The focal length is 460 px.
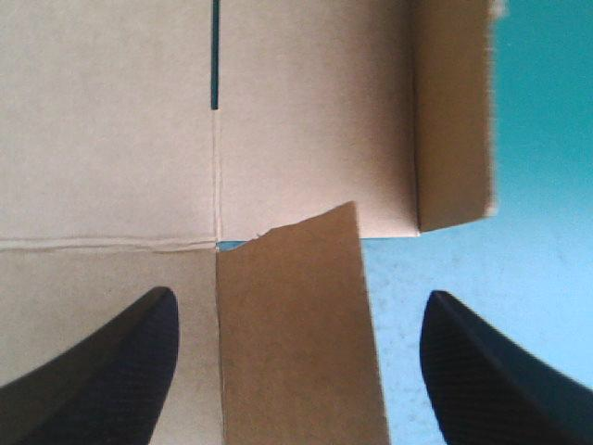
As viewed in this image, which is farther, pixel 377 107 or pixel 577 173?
pixel 577 173

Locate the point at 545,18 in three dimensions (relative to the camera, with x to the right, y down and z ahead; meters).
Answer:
(0.165, -0.121, 0.305)

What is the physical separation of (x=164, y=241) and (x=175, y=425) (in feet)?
0.25

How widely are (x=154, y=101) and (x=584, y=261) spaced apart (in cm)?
27.6

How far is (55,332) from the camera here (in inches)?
7.17

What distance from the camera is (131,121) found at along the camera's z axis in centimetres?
20.1

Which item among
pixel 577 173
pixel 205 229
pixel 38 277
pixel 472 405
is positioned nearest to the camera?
pixel 472 405

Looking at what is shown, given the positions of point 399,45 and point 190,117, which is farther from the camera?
point 399,45

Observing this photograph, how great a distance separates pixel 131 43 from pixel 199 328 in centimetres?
13.0

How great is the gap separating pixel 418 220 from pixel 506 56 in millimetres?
126

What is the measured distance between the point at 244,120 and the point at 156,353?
0.14 metres

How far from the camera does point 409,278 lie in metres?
0.25

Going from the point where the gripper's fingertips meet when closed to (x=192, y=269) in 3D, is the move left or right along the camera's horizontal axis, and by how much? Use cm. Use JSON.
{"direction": "left", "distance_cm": 4.7}

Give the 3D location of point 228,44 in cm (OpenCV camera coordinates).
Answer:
(-3.2, -7.5, 22.2)

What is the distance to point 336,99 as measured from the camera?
0.24 metres

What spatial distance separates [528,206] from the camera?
28.4cm

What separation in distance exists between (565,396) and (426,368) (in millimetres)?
46

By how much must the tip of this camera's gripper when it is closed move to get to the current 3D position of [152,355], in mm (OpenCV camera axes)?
(-33, 2, -21)

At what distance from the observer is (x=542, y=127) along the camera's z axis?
0.29m

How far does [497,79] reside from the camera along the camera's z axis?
28.5 centimetres

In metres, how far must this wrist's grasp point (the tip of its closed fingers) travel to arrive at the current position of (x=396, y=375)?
0.14

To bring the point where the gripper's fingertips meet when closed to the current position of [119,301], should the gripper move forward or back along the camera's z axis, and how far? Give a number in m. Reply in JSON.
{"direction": "forward", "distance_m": 0.070}

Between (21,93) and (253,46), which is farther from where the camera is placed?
(253,46)

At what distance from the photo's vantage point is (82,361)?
0.08 m

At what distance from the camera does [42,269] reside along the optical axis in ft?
0.60

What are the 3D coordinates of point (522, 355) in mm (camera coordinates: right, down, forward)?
(43, 30, 88)

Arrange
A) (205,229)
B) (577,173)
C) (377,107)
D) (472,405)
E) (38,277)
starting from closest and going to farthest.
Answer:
(472,405)
(38,277)
(205,229)
(377,107)
(577,173)
